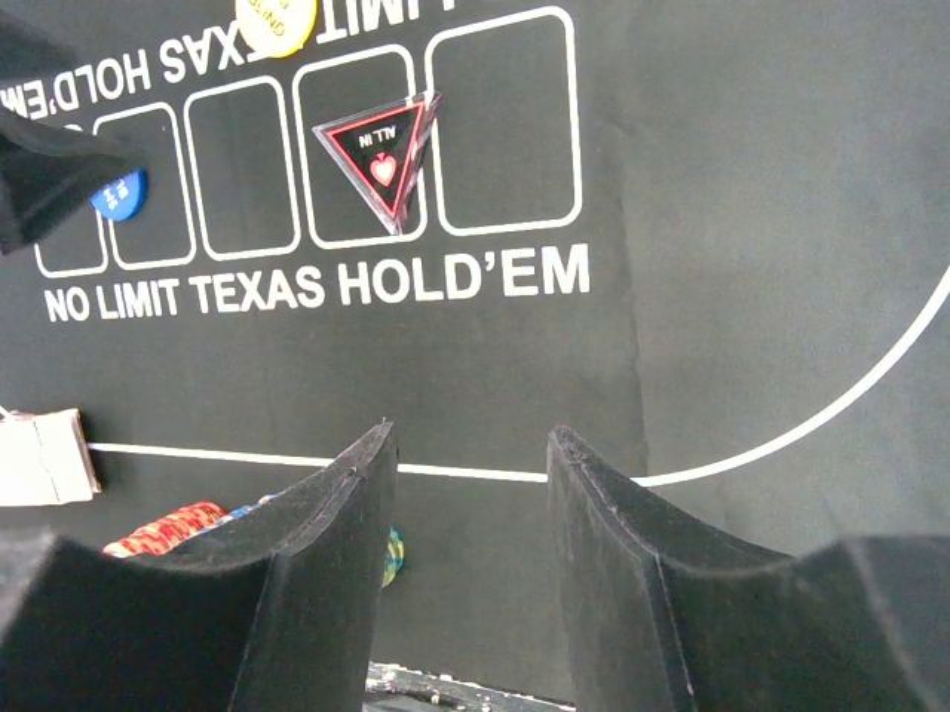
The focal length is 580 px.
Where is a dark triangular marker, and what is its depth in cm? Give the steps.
Location: (377, 144)
Opposite edges: (375, 109), (407, 214)
Apparent span = √((407 - 375)² + (214 - 109)²) = 110 px
True span ≈ 5.4 cm
Distance from the camera = focal length × true span / apparent span = 580 × 5.4 / 110 = 28.5 cm
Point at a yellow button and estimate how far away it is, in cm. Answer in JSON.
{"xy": [275, 25], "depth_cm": 30.1}
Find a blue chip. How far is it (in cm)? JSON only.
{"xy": [120, 199], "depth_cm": 36.4}
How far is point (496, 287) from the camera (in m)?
0.29
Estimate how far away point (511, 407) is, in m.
0.30
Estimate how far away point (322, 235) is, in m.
0.32
